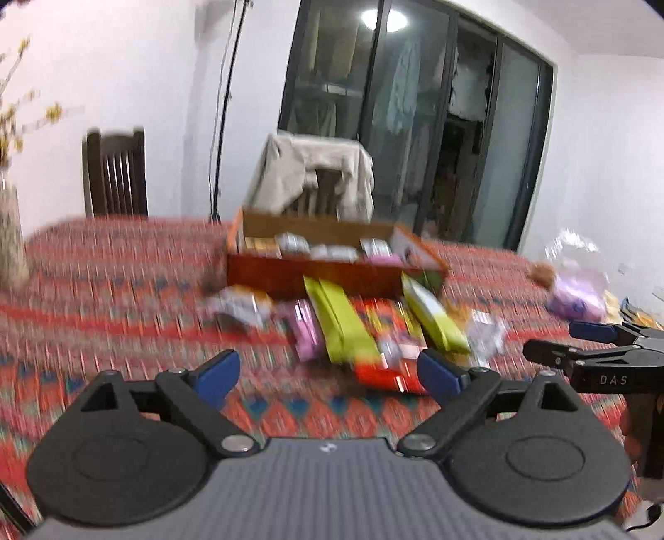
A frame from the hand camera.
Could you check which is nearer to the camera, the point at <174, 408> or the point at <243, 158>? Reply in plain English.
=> In the comparison between the point at <174, 408> and the point at <243, 158>, the closer to the camera is the point at <174, 408>.
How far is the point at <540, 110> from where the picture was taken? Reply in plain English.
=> The z-distance from the camera to the point at <540, 110> is 2.07 meters.
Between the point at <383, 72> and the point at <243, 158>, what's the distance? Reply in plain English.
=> Measured point to point, the point at <383, 72> and the point at <243, 158> are 1.39 meters apart.
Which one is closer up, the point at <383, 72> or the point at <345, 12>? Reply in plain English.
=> Between the point at <383, 72> and the point at <345, 12>, the one that comes first in depth is the point at <345, 12>.
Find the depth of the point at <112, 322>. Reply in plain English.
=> The z-distance from the camera to the point at <112, 322> is 0.30 meters.
